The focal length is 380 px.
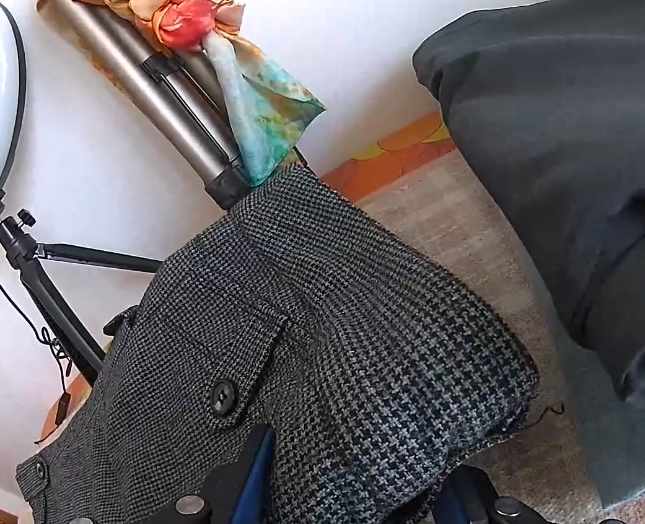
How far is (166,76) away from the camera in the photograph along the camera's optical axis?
0.654 feet

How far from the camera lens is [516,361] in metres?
0.082

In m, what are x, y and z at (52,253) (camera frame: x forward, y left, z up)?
(0.281, 0.241, 0.019)

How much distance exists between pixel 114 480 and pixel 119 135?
260 millimetres

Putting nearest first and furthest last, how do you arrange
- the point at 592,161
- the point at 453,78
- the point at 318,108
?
1. the point at 592,161
2. the point at 453,78
3. the point at 318,108

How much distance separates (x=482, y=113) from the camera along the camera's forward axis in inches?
4.86

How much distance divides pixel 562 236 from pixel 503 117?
6.7cm

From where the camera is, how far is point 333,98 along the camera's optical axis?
274 millimetres

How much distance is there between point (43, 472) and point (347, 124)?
399 mm

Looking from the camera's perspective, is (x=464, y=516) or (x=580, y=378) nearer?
(x=464, y=516)

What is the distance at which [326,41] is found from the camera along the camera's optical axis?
24.5 cm

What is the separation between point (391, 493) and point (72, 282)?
0.432 meters

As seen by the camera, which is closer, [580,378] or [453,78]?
[580,378]

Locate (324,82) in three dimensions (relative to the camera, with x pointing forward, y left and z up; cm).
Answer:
(26.5, 0.0, 13.6)

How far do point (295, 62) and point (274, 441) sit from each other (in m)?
0.252

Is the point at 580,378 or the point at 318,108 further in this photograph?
the point at 318,108

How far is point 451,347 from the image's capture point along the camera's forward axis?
0.091m

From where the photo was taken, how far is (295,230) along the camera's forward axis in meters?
0.176

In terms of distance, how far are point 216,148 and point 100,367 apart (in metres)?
0.198

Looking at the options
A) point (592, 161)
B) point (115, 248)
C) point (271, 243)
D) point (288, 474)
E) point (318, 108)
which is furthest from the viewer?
point (115, 248)

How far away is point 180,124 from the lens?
20.9 centimetres

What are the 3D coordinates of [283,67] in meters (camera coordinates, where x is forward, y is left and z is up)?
(0.257, 0.030, 0.146)

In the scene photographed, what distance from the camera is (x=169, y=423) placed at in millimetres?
175
